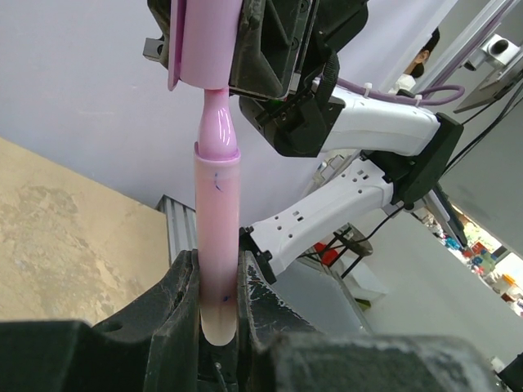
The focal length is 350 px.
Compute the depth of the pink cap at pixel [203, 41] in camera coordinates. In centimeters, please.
9.1
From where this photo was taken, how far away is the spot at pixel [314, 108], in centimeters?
28.3
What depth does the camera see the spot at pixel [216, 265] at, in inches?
4.7
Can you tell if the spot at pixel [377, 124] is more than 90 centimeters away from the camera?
No
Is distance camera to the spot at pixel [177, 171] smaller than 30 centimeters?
No
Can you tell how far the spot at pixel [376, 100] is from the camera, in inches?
15.1
